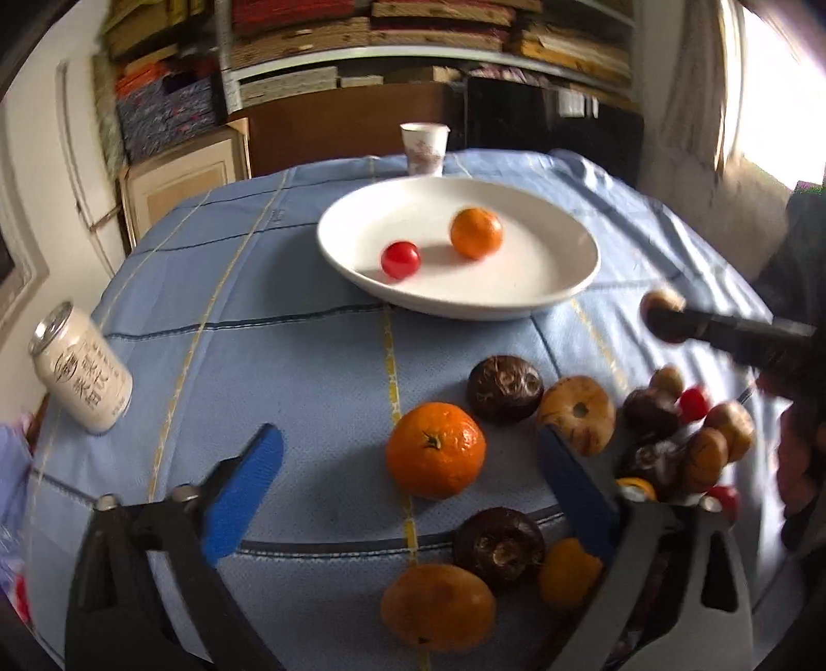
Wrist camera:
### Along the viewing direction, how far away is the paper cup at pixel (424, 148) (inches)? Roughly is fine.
16 in

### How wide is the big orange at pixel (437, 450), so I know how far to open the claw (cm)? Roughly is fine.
4 cm

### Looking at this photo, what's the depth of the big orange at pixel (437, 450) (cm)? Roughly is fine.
12 cm

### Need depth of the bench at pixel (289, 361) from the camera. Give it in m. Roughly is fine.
0.20 m

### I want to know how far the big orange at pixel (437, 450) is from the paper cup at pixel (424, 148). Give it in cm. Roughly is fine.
44 cm

